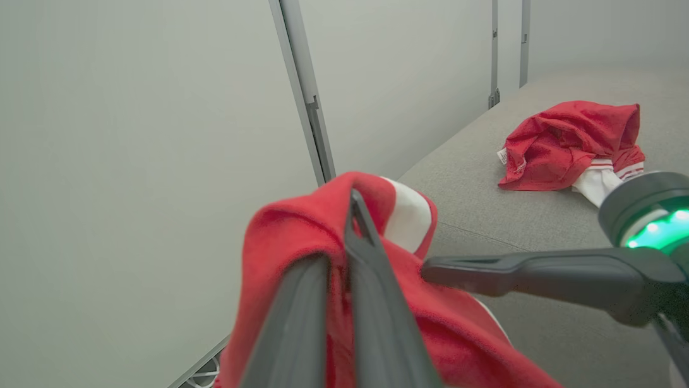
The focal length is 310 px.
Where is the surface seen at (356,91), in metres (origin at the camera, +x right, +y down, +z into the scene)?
(0.034, -0.286, 0.849)

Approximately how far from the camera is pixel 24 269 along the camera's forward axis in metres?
0.437

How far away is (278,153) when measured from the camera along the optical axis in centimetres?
71.5

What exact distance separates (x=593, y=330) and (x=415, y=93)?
2.843 feet

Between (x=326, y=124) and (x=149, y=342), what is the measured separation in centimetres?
60.6

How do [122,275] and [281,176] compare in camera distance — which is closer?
[122,275]

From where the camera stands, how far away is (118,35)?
451mm

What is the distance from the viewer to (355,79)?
834 mm

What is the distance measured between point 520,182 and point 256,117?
515mm

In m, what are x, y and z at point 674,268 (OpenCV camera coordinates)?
(0.098, 0.023, 0.088)

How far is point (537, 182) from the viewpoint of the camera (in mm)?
465

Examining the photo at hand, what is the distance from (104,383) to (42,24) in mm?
595

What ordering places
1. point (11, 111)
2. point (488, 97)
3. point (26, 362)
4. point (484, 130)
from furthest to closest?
point (488, 97) > point (484, 130) > point (26, 362) > point (11, 111)

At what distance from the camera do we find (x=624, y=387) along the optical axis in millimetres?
351

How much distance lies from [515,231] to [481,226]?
0.148 feet

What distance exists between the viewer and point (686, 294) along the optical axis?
0.085 metres

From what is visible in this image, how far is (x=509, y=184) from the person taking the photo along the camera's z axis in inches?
19.04

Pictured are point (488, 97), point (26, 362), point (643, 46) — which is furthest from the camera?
point (488, 97)

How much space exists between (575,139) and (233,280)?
692 millimetres

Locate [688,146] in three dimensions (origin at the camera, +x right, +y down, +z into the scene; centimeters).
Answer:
(55.6, -7.5, 46.4)

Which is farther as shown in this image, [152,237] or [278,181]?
[278,181]

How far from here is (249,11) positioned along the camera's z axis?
1.924ft

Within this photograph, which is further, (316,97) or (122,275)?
(316,97)
